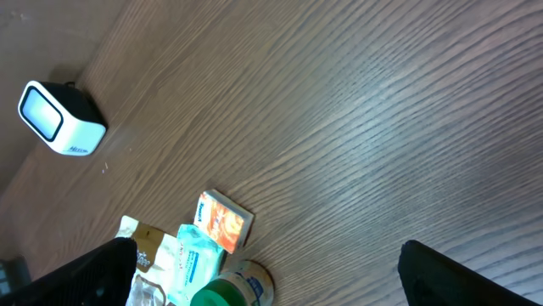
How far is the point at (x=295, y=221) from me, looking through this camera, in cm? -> 33.3
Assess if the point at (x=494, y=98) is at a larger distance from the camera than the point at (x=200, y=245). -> no
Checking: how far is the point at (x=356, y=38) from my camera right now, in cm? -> 29.2
